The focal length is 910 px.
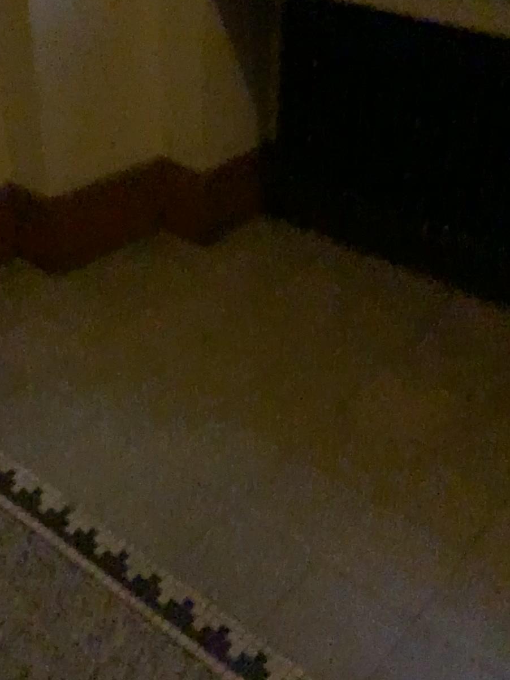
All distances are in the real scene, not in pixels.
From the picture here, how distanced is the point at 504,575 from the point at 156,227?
142 cm

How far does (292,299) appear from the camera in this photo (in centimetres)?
242

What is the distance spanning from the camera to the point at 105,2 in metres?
2.24

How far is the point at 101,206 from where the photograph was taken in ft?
8.27

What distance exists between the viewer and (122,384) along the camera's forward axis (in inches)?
83.3

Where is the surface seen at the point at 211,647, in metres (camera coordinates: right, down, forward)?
(-0.07, 0.52, 1.57)

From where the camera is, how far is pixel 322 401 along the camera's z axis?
82.4 inches

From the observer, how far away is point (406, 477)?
1917 mm

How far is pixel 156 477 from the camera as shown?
1.88 m

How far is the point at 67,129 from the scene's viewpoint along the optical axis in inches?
92.8

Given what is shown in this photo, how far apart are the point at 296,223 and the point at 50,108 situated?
32.2 inches

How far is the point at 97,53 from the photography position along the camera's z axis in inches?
90.2

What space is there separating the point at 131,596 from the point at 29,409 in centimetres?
56

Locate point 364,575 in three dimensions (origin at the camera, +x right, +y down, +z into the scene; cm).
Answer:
(20, 43, 172)

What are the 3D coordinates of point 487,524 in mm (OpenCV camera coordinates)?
(449, 355, 1825)
